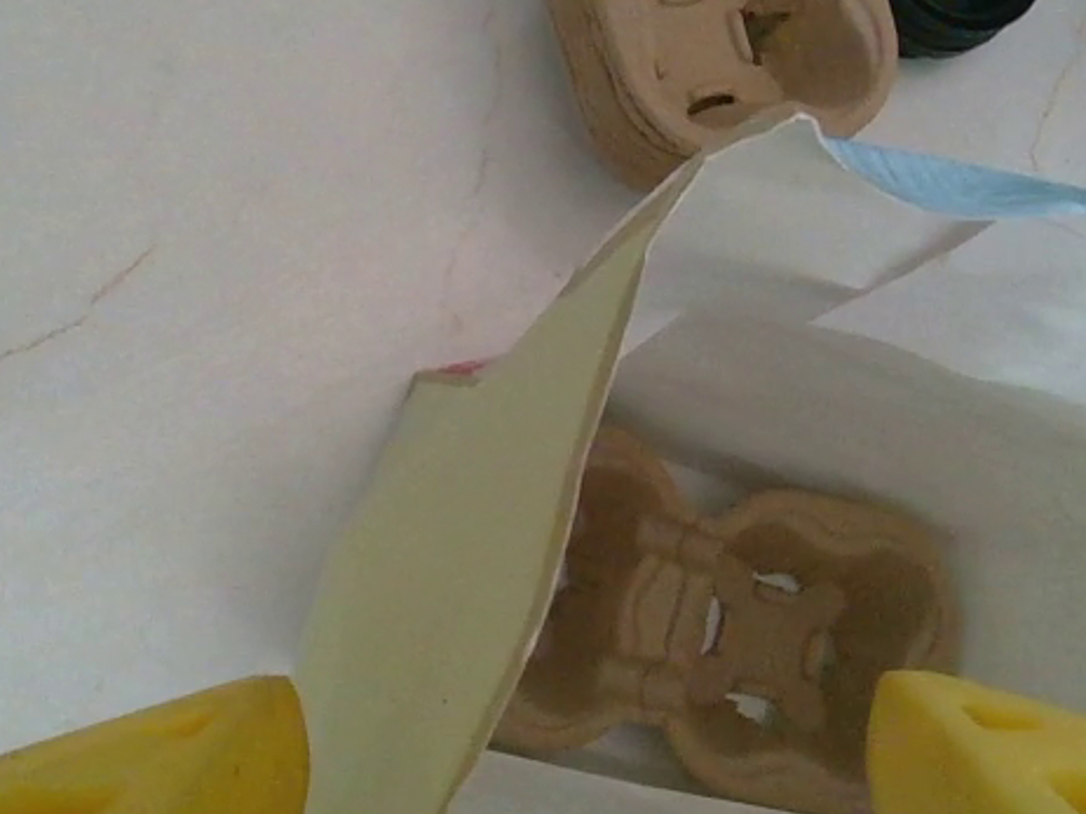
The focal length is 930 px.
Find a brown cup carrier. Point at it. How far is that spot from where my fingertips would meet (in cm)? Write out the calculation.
Where the fingertips would meet: at (586, 721), depth ≈ 9.4 cm
Brown cup carrier: at (786, 601), depth ≈ 35.8 cm
Ahead = object depth − fingertip depth = 35.8 − 9.4 = 26.4 cm
Right of the fingertips ≈ 8.2 cm
Down from the fingertips ≈ 5.2 cm
Distance = √(ahead² + right² + down²) = √(26.4² + 8.2² + 5.2²) = 28.1 cm
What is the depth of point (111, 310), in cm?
30.8
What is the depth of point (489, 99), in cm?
35.6
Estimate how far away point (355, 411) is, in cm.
32.8
